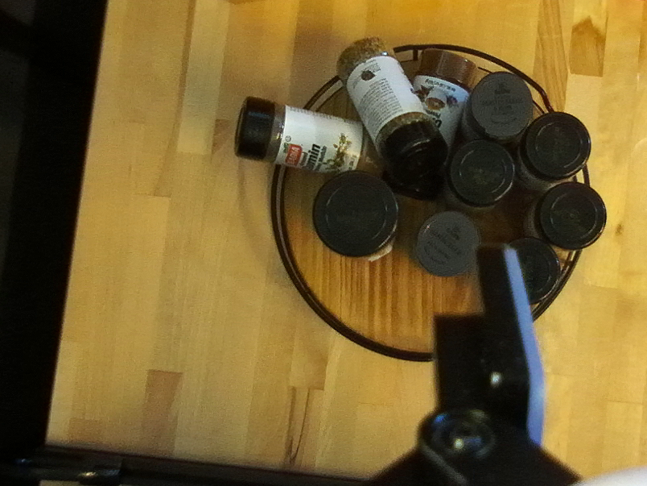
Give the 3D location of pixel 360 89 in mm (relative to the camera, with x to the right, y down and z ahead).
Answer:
(27, -109, 596)

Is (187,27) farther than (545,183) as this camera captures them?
Yes

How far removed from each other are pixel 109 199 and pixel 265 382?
0.640ft

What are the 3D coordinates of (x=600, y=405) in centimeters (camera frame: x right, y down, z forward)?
(22.0, 12.9, 65.6)

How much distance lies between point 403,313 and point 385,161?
0.452 feet

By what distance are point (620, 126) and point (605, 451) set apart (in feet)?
0.85

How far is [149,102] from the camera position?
27.70 inches

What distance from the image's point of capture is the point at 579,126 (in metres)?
0.54

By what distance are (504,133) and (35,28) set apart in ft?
1.90

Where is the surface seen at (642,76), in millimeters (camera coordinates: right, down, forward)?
(260, -136, 663)

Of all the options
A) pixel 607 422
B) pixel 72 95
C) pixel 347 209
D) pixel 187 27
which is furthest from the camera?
pixel 72 95

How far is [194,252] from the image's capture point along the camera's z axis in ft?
2.28

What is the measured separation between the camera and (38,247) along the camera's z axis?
0.95 m

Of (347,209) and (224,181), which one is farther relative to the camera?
(224,181)

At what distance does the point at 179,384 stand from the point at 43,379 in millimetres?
133

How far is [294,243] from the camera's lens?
671 mm

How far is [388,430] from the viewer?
0.67 m

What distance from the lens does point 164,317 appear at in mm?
695

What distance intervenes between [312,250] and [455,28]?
0.22 m

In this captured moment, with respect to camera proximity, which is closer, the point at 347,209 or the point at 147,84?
the point at 347,209

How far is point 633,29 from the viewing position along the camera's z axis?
2.183 ft

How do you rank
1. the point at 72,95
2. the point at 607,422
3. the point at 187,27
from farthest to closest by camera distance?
the point at 72,95, the point at 187,27, the point at 607,422

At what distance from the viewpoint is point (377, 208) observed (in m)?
0.53
